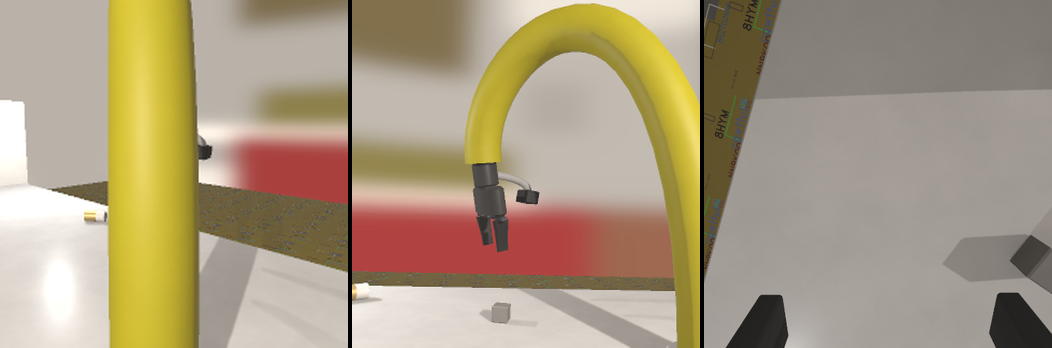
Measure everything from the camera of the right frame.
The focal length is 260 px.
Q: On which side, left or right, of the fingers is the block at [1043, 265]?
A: Right.
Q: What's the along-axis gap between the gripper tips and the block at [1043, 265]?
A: 6.3cm.
